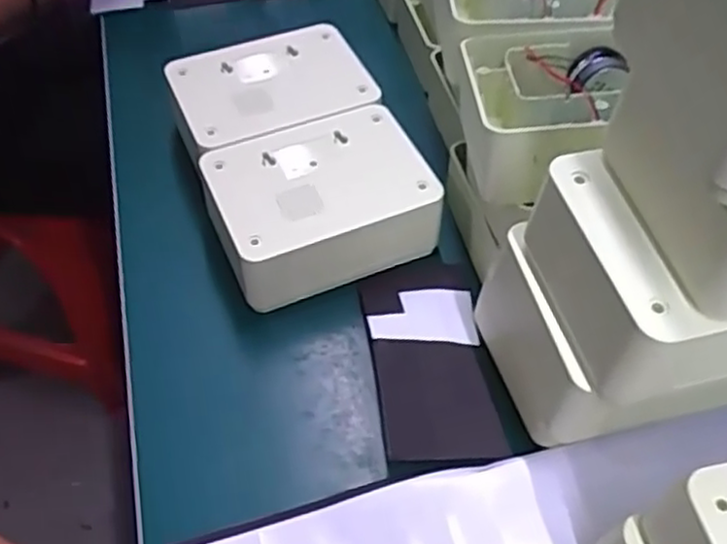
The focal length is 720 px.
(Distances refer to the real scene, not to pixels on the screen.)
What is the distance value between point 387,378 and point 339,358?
45 mm

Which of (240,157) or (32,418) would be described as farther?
(32,418)

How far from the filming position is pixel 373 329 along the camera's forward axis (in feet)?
1.455

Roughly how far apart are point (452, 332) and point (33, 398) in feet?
3.622

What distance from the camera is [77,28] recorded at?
0.660m

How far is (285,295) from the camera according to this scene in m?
0.464

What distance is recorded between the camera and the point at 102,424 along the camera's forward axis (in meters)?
1.284

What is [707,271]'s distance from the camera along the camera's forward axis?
26.3 cm

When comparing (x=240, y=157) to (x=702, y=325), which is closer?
(x=702, y=325)

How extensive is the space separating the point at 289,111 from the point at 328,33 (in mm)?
95

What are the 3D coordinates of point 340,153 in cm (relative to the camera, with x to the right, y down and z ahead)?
(-1.6, -8.0, 48.8)

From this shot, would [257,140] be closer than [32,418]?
Yes

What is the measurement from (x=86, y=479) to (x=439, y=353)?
1.077 metres

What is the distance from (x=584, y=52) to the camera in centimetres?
43.2

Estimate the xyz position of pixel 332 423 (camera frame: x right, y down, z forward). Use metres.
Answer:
(-0.018, 0.090, 0.426)

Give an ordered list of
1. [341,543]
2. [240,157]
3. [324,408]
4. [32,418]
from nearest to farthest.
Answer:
[341,543], [324,408], [240,157], [32,418]

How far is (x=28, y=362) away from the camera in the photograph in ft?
3.782

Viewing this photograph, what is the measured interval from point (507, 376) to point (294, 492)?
0.478 feet

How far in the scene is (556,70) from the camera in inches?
17.28

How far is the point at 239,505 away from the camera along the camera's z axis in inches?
15.39

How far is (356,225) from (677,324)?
217 mm

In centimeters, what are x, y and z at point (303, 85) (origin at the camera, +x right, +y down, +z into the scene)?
(-4.3, -13.5, 51.9)

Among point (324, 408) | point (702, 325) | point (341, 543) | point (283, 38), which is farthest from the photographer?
point (283, 38)
